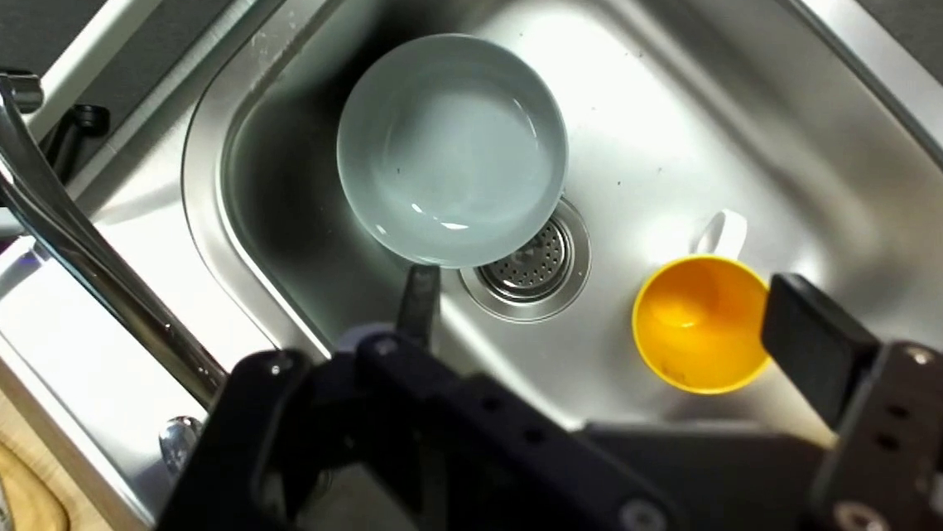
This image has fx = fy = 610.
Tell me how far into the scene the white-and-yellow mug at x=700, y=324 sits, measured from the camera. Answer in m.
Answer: 0.505 m.
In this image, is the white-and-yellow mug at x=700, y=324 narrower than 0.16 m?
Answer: Yes.
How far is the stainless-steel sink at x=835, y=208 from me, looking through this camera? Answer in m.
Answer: 0.468 m.
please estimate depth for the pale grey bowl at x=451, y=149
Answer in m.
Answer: 0.522 m.
